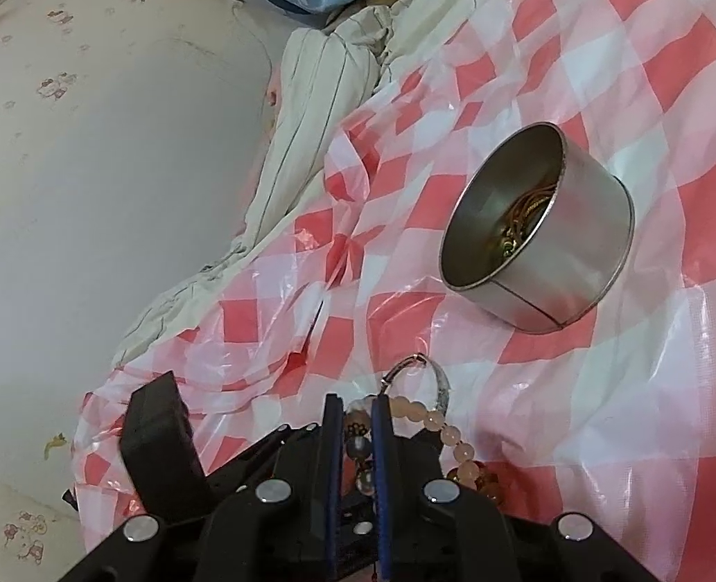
Prompt: please estimate depth for the papered wall @ column 7, row 186
Use cm.
Response: 79.4 cm.

Prompt: I want to know how far pixel column 499, row 77 is from the papered wall @ column 7, row 186. Use cm.
Response: 111.7 cm.

Prompt: Give me the depth of pixel column 526, row 30. Use cm.
Response: 33.6 cm.

